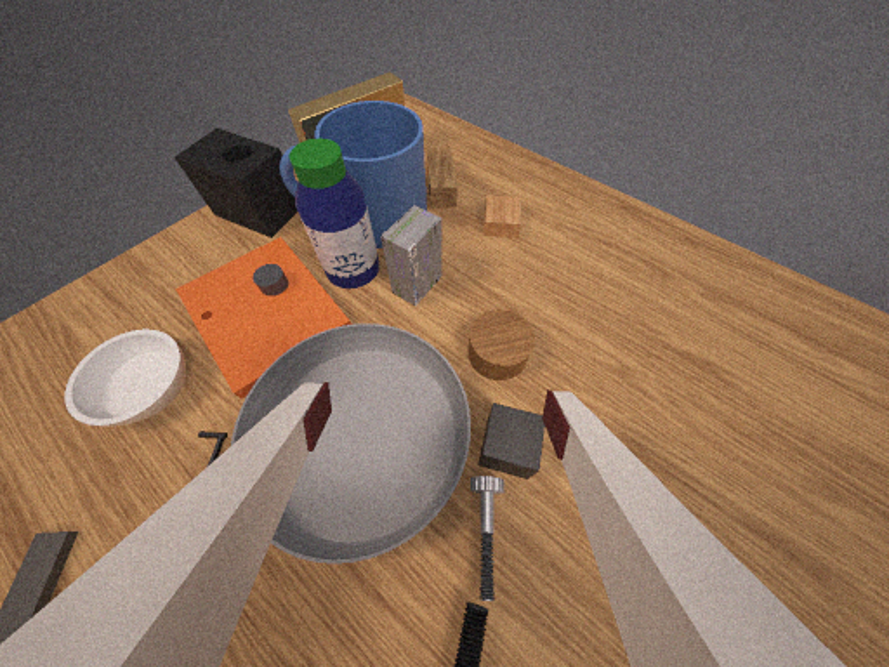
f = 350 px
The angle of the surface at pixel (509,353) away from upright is 89 deg.
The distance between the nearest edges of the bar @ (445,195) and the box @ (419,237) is 7.0 centimetres.
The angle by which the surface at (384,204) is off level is 90 deg.
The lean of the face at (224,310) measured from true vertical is 90 deg.
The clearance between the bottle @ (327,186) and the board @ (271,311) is 0.9 centimetres.
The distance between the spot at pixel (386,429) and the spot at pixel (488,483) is 7.0 centimetres.
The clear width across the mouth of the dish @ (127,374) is 5.8 centimetres.
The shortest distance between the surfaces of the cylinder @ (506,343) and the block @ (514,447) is 2.8 centimetres.
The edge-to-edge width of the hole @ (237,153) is 2.3 centimetres.
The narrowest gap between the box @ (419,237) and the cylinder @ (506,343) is 5.1 centimetres.
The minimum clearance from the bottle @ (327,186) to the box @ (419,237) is 2.2 centimetres.
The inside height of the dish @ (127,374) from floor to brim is 1.5 centimetres.
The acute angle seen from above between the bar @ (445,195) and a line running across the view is 85 deg.
